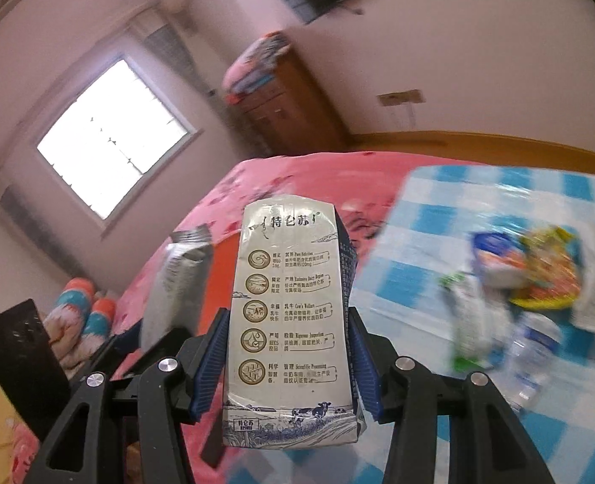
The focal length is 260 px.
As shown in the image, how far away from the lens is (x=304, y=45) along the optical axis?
59.65 inches

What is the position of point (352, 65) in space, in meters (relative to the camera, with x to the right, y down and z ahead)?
(0.373, -1.176, 1.431)

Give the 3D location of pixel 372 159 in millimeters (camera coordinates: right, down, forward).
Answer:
(229, -252, 750)

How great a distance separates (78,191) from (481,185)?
121.68 inches

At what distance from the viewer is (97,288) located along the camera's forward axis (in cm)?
217.3

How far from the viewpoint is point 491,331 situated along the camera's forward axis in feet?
0.60

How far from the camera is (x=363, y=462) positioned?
0.602 feet

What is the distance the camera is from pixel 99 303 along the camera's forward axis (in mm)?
1369

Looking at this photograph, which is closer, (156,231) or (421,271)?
(421,271)

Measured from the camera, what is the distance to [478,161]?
114.8 cm

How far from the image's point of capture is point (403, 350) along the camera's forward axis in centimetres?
24.9

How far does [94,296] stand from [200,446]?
1.88 metres

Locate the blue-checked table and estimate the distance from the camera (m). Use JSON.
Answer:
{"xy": [416, 239], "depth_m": 0.340}

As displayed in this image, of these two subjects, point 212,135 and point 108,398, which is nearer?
point 108,398

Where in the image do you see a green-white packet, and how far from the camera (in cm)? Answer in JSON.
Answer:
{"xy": [470, 319], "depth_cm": 20.0}

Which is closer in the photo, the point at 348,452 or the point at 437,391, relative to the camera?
the point at 437,391

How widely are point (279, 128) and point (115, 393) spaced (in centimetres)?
239.8

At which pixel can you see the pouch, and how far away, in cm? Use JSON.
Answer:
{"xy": [177, 285], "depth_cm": 15.2}

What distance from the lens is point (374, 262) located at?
35.5 centimetres

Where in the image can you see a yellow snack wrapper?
(542, 272)

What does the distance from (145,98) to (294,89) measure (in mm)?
1726

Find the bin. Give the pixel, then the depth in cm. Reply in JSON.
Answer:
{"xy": [221, 277], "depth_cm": 42.6}

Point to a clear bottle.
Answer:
(534, 349)
